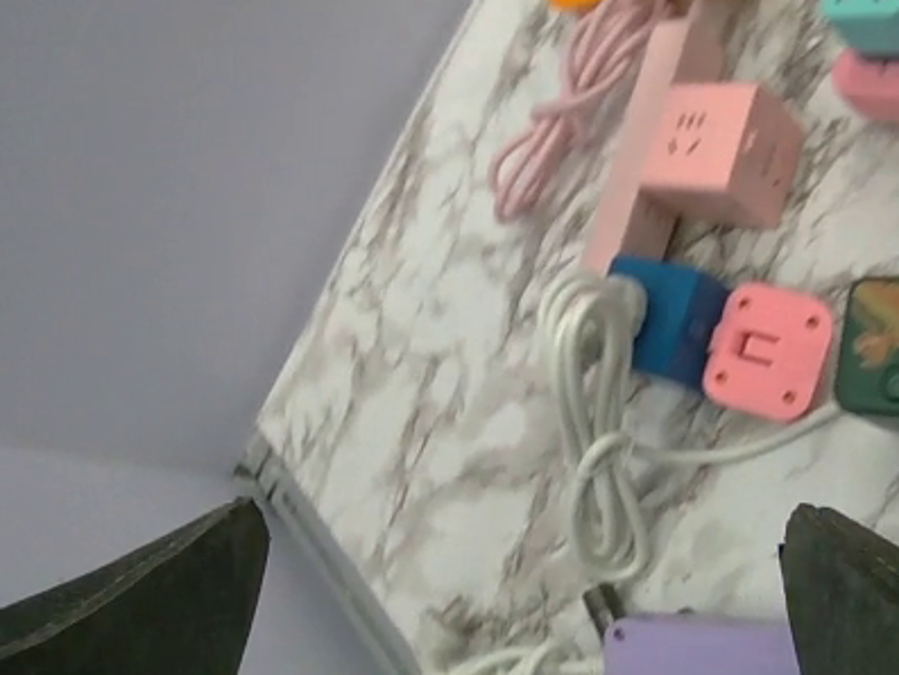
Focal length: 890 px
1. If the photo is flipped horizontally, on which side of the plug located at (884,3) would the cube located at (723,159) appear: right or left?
Right
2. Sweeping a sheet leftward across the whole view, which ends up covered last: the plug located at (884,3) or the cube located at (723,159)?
The cube
